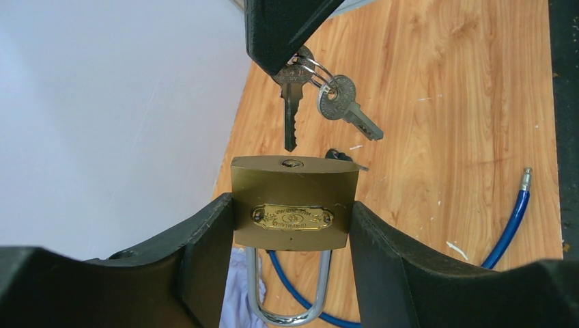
Q1. If this photo were flipped upside down, would the silver key at pixel (341,107) appear below the unreadable nameplate?
A1. yes

Q2. If you pan a magnifier downward starting at the photo's top edge, which of the silver key at pixel (341,107) or the brass padlock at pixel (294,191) does it pass over first?
A2. the silver key

